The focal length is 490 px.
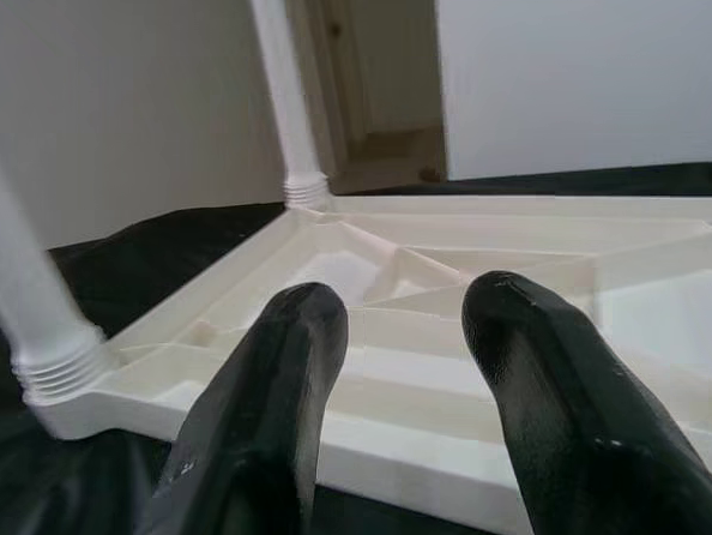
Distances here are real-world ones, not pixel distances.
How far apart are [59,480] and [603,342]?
0.268m

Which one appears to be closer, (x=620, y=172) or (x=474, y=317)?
(x=474, y=317)

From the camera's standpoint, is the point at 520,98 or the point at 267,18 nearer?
the point at 267,18

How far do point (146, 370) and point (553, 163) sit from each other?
0.456 m

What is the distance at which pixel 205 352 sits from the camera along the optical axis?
0.929 ft

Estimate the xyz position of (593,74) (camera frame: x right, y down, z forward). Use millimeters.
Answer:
(239, -194, 481)

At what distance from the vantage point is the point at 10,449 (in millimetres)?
269

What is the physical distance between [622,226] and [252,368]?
336 millimetres

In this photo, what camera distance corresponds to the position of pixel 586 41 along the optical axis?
46.8 cm

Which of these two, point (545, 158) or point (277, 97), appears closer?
point (277, 97)

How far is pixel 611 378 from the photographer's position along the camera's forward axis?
6.2cm

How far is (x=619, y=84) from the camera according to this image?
480mm

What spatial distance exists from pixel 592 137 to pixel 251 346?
1.750 ft

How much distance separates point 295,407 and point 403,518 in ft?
0.495

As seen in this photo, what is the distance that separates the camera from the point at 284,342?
0.239 ft

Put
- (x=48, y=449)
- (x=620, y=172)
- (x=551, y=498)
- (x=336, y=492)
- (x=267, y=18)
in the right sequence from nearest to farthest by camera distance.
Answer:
(x=551, y=498)
(x=336, y=492)
(x=48, y=449)
(x=267, y=18)
(x=620, y=172)

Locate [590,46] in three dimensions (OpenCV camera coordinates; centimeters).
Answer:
(23.0, -21.7, 46.9)

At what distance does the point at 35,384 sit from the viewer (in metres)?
0.247

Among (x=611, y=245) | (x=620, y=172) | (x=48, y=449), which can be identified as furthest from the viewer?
(x=620, y=172)

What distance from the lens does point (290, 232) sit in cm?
42.8

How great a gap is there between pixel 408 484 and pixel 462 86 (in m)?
0.434

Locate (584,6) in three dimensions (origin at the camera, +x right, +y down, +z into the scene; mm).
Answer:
(217, -248, 454)

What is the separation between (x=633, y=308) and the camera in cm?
26.8
